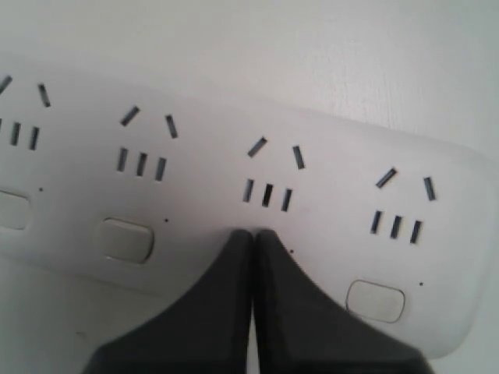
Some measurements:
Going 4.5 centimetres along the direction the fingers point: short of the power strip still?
no
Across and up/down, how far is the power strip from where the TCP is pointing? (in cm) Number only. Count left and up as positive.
4.0, 2.8
